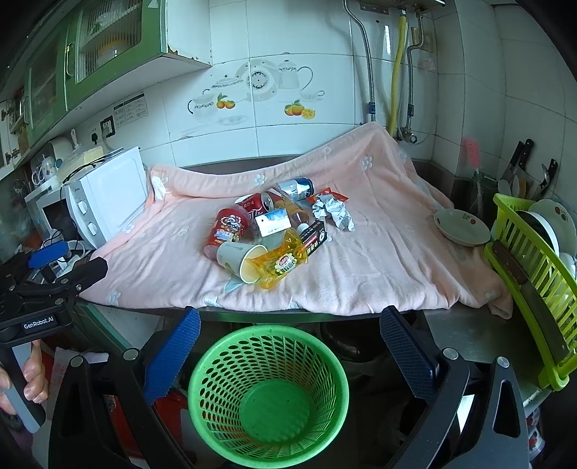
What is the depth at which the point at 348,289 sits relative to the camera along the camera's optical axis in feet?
1.232

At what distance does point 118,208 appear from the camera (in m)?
0.545

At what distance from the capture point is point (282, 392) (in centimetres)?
49.3

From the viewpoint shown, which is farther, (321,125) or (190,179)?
(190,179)

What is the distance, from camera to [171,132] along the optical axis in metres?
0.651

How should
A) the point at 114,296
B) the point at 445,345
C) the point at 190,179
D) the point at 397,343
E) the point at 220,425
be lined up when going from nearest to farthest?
1. the point at 397,343
2. the point at 445,345
3. the point at 220,425
4. the point at 114,296
5. the point at 190,179

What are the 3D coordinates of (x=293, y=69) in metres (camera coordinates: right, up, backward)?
(0.016, 0.550, -0.536)

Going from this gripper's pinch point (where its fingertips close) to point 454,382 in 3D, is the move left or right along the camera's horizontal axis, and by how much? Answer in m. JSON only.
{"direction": "right", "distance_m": 0.053}

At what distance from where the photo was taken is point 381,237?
1.638 feet

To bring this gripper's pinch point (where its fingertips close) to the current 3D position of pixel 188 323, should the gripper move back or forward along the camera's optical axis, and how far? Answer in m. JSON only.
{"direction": "back", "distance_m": 0.031}

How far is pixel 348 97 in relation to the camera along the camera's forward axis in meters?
0.584

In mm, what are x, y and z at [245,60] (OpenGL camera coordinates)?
(-135, 585, -513)

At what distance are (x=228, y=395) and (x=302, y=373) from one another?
18.0 centimetres

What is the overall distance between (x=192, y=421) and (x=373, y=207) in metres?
0.673

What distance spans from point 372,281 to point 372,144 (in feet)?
1.462

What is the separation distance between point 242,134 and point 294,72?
0.272 meters

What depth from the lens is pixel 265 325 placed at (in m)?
0.403

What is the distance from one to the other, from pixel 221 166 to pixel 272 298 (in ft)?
1.844

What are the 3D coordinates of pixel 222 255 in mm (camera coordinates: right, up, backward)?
(-125, -19, -414)

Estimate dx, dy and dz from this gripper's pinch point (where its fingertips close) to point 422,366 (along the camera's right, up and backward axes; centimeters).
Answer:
(4.9, -0.8, 6.7)

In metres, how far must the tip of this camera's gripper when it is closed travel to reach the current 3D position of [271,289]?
0.252

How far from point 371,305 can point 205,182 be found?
658 mm

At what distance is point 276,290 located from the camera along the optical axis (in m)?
0.371

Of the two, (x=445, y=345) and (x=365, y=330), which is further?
(x=365, y=330)

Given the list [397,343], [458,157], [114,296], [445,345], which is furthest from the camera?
[458,157]

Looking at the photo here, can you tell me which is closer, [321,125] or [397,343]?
[397,343]

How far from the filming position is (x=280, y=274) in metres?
0.370
